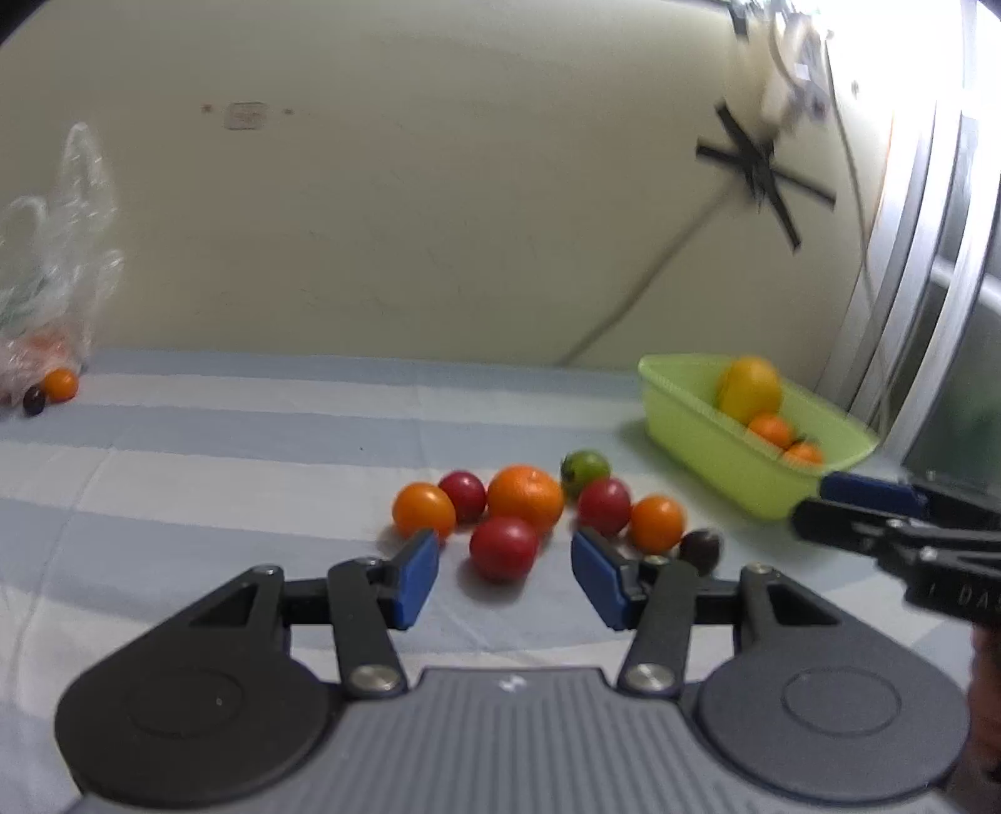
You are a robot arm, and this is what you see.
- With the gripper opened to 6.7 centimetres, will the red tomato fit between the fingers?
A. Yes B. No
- A
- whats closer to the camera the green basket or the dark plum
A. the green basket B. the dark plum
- B
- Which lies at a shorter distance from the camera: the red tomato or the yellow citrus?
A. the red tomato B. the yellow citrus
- A
